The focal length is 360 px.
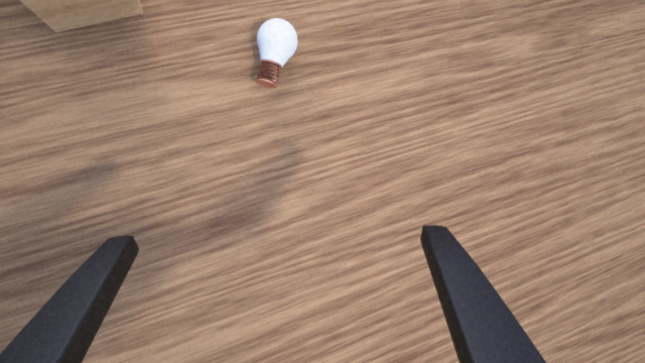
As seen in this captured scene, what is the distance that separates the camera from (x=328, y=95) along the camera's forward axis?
21.7cm

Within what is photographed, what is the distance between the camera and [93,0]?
16.9 centimetres

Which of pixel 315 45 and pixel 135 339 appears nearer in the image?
pixel 135 339

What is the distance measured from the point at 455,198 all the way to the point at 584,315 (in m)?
0.136

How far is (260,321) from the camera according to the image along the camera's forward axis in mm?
204

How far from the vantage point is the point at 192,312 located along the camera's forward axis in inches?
7.70

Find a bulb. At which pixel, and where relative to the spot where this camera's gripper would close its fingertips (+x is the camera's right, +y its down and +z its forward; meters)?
[274,49], offset (-0.012, -0.088, 0.078)

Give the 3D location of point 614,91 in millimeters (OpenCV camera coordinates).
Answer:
(222, -69, 271)

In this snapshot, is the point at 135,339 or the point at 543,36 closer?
the point at 135,339

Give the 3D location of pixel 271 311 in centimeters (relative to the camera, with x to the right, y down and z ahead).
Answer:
(-2.9, 7.5, 20.6)

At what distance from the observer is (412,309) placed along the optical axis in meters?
0.227

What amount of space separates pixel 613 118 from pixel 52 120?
37.0 centimetres

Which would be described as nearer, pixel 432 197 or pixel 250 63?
pixel 250 63

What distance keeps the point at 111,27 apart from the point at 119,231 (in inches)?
4.26

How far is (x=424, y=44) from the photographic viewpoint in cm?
23.3

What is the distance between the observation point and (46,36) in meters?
0.182

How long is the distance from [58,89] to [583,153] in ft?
1.109

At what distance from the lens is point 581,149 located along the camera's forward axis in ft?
0.860
